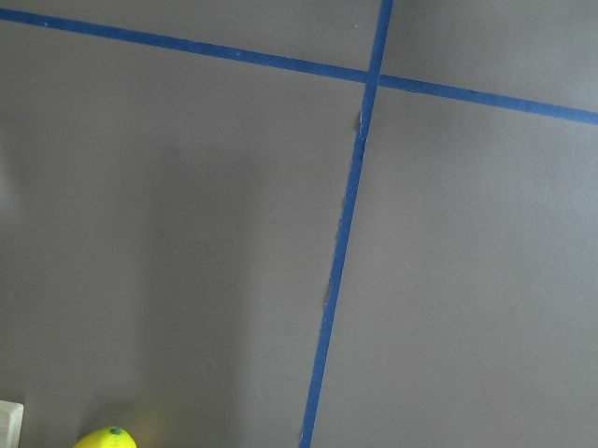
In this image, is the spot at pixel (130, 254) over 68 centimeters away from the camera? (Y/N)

N

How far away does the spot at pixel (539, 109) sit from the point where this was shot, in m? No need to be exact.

0.37 meters

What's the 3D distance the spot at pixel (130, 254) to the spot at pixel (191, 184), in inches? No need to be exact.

3 inches

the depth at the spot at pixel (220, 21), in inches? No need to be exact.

15 inches

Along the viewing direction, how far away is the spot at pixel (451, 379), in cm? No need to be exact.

38 centimeters

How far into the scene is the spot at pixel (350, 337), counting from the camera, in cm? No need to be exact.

38 centimeters

